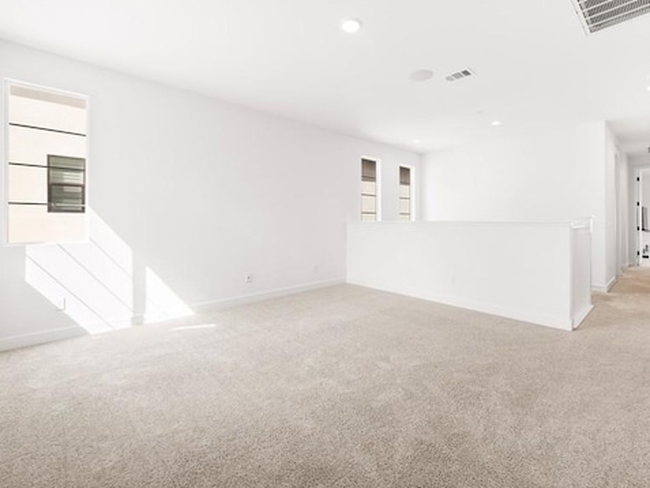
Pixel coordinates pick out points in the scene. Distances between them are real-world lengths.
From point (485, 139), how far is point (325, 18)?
4.79 meters

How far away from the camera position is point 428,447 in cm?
170

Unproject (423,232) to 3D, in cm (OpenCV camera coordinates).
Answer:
(143, -17, 484)

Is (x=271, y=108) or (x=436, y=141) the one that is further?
(x=436, y=141)

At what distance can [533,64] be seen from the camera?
315cm

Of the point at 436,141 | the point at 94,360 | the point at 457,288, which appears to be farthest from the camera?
the point at 436,141

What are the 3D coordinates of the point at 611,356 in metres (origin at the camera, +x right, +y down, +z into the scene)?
(2.31, 0.90, 2.61)

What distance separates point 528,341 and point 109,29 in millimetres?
4451

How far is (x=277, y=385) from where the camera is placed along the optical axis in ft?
8.06

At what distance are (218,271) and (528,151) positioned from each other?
5.55 m

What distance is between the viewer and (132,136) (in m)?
3.93

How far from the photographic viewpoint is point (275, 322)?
3.94 metres

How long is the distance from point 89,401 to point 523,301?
12.8 feet

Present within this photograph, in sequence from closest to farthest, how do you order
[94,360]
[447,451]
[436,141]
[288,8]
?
1. [447,451]
2. [288,8]
3. [94,360]
4. [436,141]

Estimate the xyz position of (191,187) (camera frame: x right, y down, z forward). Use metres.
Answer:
(-1.57, -0.70, 4.35)

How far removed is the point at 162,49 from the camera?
326 cm

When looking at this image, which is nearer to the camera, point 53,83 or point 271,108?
point 53,83

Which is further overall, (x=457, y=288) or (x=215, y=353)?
(x=457, y=288)

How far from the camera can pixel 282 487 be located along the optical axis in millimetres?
1530

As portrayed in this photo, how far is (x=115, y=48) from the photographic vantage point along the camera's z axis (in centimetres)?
328

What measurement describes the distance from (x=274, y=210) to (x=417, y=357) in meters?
3.12

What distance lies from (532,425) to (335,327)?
6.88ft

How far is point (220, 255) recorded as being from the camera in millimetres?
4642
